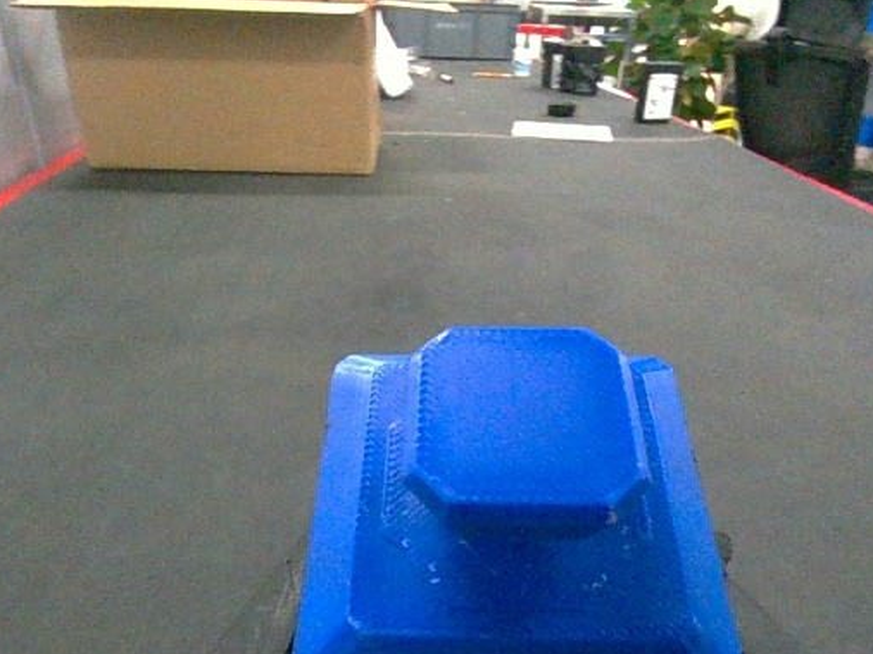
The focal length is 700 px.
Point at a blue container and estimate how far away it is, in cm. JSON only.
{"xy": [518, 627], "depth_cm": 6.3}
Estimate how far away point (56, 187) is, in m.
1.034
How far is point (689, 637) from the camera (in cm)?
6.3
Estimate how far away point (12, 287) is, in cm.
71.7
